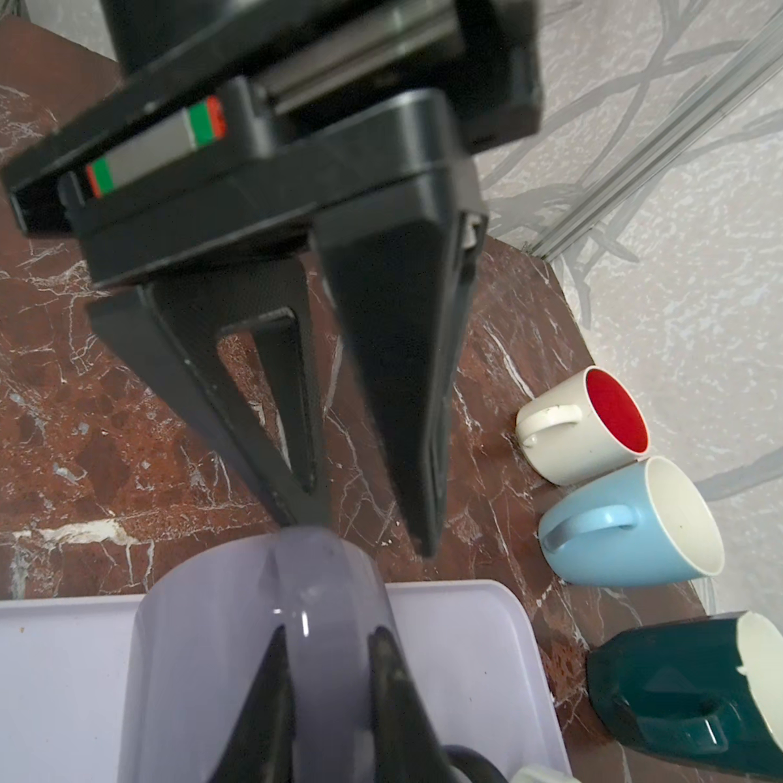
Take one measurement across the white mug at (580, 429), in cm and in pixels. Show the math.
Real span ≈ 11.4 cm
Opposite edges: (526, 458), (634, 402)
Span in the image = sqrt((634 - 526)^2 + (458 - 402)^2) = 122 px
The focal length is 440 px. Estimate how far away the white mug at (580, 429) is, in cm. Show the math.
Distance from the camera = focal length * real span / span in the image = 440 * 11.4 / 122 = 41.1 cm
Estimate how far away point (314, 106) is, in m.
0.066
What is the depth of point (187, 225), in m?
0.074
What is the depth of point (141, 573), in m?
0.227
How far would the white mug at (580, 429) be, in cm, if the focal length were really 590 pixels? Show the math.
Distance from the camera = focal length * real span / span in the image = 590 * 11.4 / 122 = 55.1 cm
